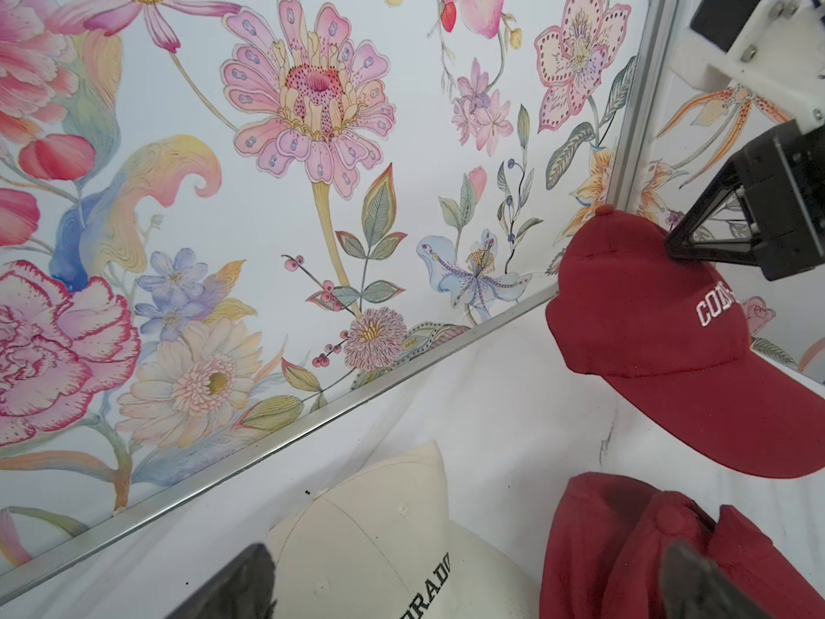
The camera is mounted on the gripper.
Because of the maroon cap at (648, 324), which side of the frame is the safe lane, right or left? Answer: left
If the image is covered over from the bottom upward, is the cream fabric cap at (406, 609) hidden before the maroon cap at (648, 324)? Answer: yes
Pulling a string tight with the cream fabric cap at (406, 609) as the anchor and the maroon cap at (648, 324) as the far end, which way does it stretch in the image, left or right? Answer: right
